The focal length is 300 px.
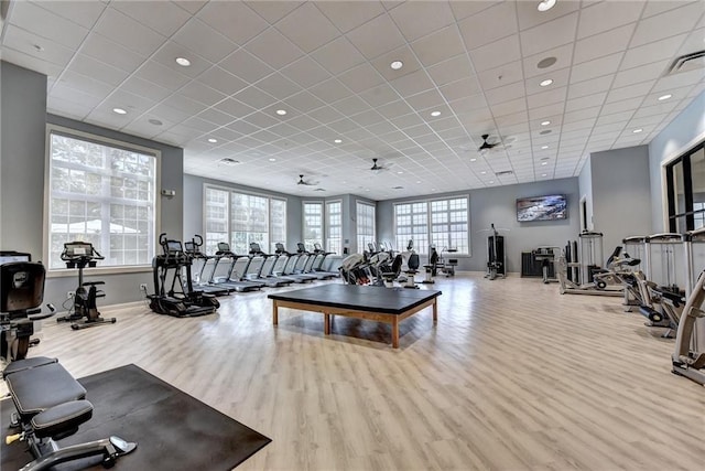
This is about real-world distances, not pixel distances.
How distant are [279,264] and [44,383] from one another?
1048 cm

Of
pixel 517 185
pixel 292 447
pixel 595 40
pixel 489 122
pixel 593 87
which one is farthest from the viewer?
pixel 517 185

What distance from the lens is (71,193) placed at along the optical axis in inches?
217

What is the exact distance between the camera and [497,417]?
2080mm

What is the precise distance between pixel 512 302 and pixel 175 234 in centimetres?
755

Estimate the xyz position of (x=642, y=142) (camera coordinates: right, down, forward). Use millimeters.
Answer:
(6838, -2180, 7016)

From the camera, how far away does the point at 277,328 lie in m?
4.45

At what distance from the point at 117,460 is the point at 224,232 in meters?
9.01

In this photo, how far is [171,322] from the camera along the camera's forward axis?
193 inches

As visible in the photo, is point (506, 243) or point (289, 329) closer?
point (289, 329)

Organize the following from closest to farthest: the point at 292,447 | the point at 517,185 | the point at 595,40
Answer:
the point at 292,447
the point at 595,40
the point at 517,185

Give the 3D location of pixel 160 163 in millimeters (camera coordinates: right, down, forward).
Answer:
(-4266, -1589, 6609)

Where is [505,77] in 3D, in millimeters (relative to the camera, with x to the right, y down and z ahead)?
(2117, -2186, 4133)

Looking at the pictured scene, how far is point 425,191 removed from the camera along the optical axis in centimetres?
1281

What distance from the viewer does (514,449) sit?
5.74 ft

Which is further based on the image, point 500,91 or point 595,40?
point 500,91

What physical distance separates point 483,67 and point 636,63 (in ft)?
6.38

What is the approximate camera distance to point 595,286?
705 cm

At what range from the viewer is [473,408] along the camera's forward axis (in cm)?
220

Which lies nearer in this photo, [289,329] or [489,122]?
[289,329]

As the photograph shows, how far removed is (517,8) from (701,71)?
3.41 m

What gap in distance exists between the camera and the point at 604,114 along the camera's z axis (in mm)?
5375

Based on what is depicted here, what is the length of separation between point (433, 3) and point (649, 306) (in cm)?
493
